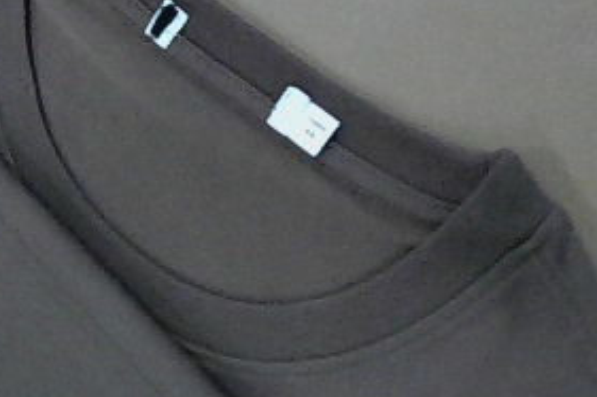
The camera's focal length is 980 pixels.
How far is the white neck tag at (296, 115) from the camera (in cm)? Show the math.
Physical span ≈ 1.8 cm
Edges: (278, 102), (328, 139)
Span in the image = √((328 − 278)² + (139 − 102)²) = 62 px
Depth = focal length × physical span / span in the image = 980 × 1.8 / 62 = 28.5 cm
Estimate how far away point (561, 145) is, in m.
0.258
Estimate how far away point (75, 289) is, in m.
0.314
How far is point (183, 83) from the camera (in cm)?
30.0
